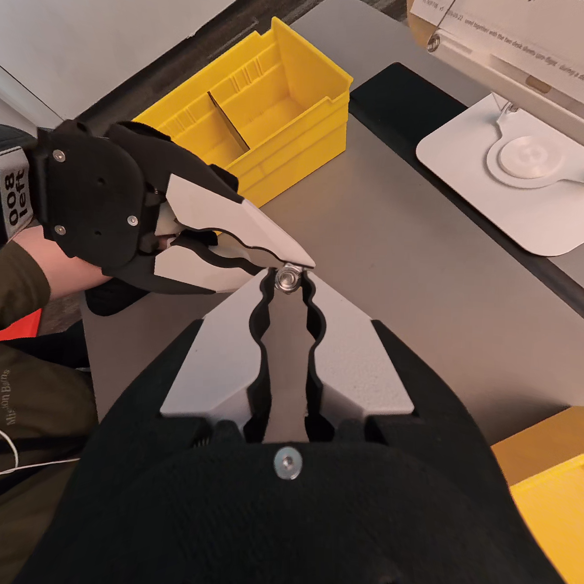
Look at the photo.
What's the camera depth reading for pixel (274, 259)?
373mm.
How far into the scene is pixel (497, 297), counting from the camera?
273mm.
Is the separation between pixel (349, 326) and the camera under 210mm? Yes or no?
Yes.
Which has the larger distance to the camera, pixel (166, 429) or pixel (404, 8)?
Pixel (404, 8).
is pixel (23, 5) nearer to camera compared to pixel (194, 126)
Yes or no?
No.
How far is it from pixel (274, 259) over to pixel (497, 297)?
280mm.
